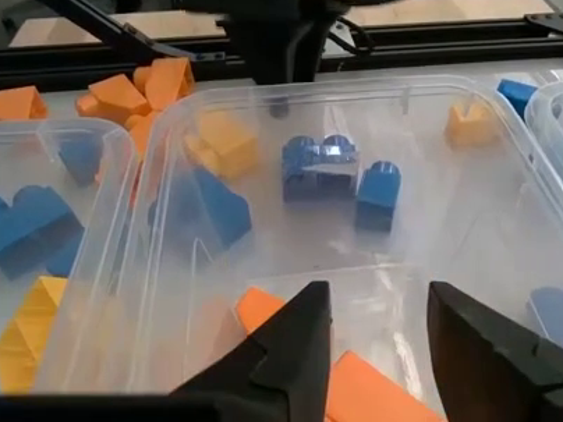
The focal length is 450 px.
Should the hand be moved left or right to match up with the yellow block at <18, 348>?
left
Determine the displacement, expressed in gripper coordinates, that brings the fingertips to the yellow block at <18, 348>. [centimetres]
20.2 cm left / 10.5 cm down / 13.2 cm forward
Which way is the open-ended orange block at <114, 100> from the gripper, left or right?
left
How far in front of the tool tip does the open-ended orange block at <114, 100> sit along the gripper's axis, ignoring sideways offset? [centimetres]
36.9 cm
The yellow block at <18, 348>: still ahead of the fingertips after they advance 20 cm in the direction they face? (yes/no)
no
